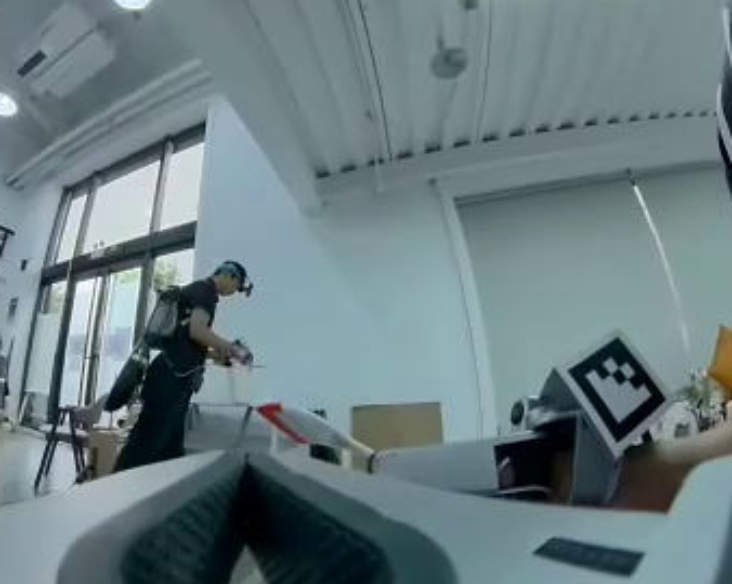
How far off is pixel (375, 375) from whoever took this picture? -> approx. 2395 millimetres
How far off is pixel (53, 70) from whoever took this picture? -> approx. 2584 millimetres
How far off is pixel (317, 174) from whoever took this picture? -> approx. 2772 millimetres
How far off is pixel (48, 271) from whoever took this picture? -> approx. 3533 millimetres
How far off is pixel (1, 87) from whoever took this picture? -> approx. 2409 millimetres
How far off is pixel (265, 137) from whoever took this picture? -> approx. 1914 millimetres
